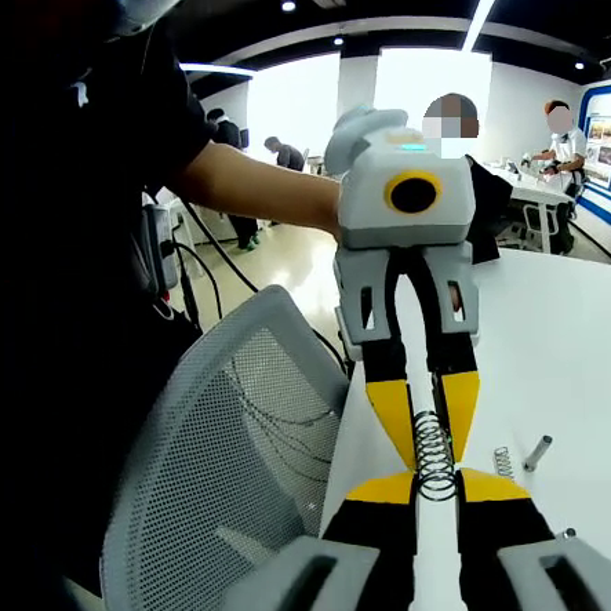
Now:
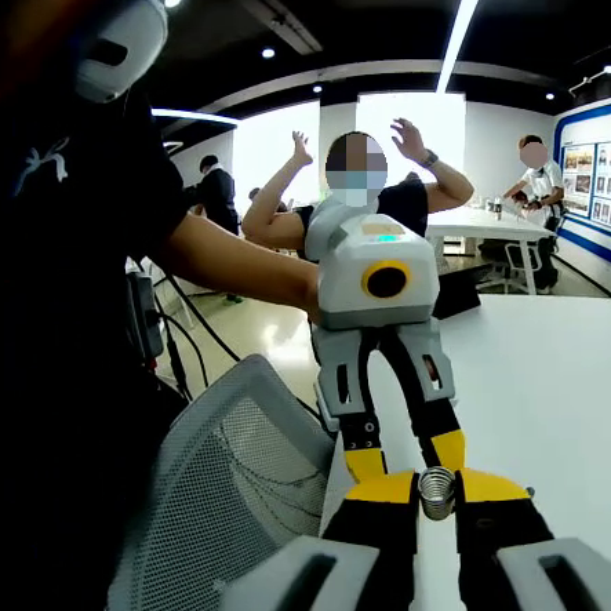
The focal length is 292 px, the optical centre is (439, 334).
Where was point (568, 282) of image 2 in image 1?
[584, 250]
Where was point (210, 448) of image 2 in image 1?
[220, 385]
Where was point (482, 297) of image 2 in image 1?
[500, 249]
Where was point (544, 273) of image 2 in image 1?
[560, 239]
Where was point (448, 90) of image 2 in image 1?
[475, 49]
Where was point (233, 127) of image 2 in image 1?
[249, 78]
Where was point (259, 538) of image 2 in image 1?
[266, 482]
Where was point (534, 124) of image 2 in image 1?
[561, 91]
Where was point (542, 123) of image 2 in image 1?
[570, 90]
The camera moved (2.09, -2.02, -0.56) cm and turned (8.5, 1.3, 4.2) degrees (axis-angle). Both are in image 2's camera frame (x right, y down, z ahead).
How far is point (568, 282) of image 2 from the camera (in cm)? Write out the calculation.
Match in image 1: (584, 250)
Lens distortion: too large to triangulate
Depth by eye ~ 341.4 cm
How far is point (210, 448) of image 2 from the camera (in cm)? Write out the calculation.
Match in image 1: (220, 385)
Lens distortion: too large to triangulate
Depth by eye ~ 20.5 cm
